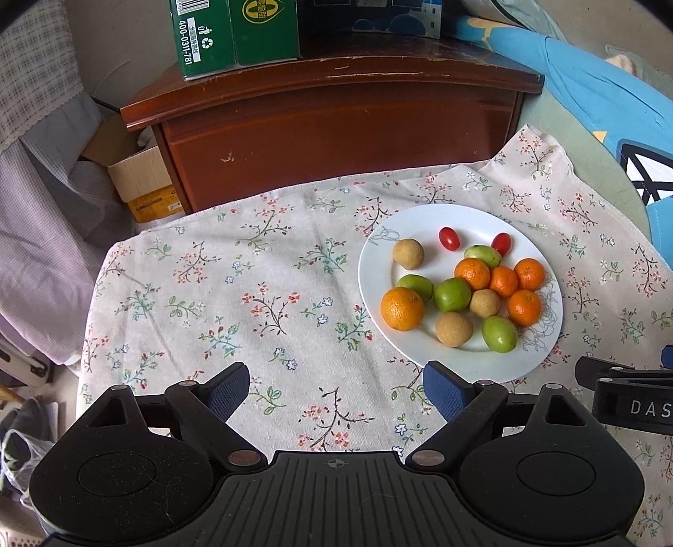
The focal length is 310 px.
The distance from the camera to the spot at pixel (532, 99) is 30.6 cm.
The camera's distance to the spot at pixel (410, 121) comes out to 32.0 cm.
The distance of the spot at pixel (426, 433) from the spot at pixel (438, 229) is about 20.8 cm.
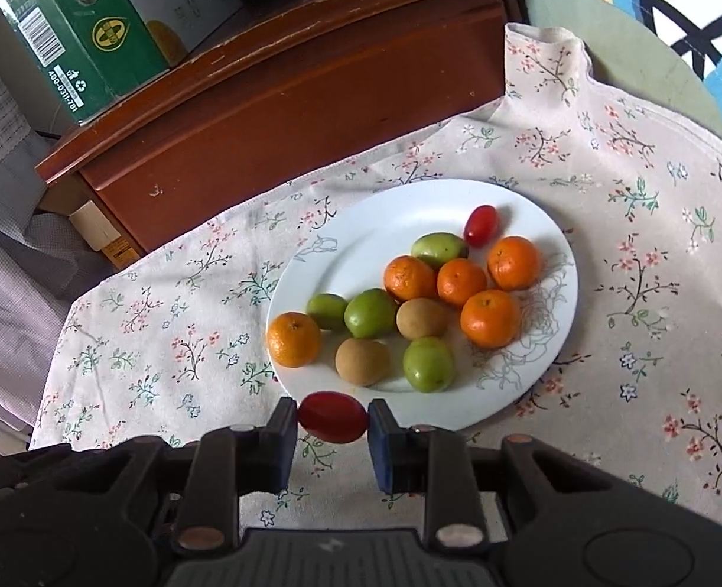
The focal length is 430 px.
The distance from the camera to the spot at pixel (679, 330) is 19.7 cm.
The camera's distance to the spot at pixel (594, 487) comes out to 6.8 cm.
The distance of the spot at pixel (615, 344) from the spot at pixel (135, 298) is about 42.5 cm.
